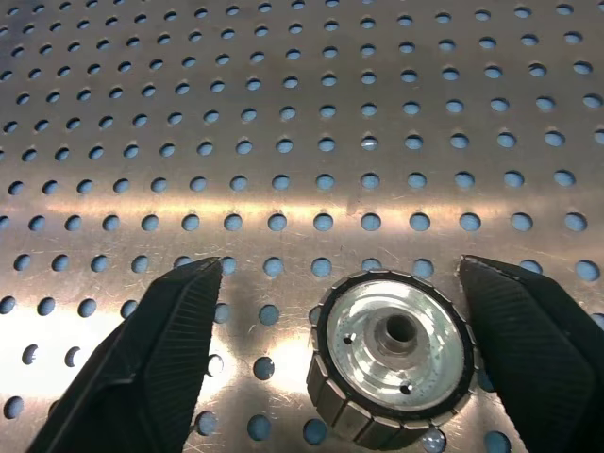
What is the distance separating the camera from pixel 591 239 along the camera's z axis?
0.405 feet

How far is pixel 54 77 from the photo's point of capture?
19.1 cm

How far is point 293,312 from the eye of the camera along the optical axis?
0.404 ft

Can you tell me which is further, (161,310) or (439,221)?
(439,221)

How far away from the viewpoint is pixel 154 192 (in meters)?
0.152

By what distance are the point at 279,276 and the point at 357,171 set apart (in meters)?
0.051

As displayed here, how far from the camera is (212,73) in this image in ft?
0.581

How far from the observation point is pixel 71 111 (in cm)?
17.8

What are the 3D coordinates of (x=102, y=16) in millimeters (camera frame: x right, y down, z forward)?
(-110, -118, 207)

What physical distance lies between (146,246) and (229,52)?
0.345ft

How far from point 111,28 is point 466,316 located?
0.224m

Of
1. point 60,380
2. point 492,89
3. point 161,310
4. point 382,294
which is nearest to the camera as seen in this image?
point 161,310

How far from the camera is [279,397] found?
11.3 centimetres

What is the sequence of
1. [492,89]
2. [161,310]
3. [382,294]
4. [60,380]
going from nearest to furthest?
[161,310], [382,294], [60,380], [492,89]

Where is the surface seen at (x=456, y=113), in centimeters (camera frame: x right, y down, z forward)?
(6.6, -4.7, 15.3)

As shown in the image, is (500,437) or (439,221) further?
(439,221)

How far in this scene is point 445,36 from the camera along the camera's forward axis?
0.172m

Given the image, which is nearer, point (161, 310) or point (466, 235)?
point (161, 310)

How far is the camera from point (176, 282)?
80 mm

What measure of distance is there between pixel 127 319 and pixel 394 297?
0.204 ft

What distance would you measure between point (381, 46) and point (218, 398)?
16.3 cm

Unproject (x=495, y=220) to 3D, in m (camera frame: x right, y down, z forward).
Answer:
(0.070, -0.002, 0.131)

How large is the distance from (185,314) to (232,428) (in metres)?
0.056
